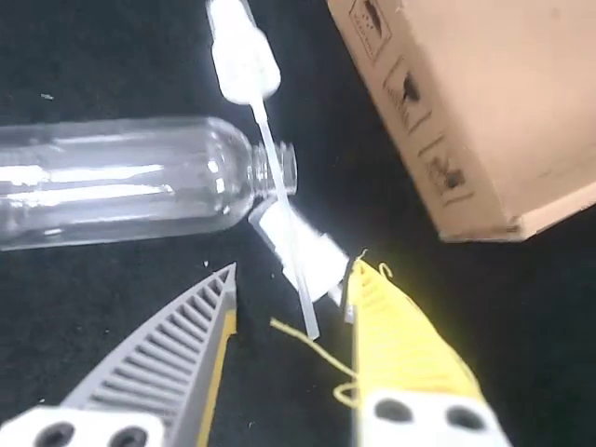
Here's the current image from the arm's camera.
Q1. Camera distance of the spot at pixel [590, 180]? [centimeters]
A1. 13.1

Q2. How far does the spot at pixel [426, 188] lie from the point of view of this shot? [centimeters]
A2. 17.3

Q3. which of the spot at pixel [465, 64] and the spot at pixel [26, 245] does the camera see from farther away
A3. spot at pixel [465, 64]

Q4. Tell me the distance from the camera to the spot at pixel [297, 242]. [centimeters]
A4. 17.1

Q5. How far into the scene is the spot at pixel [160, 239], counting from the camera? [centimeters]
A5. 17.3

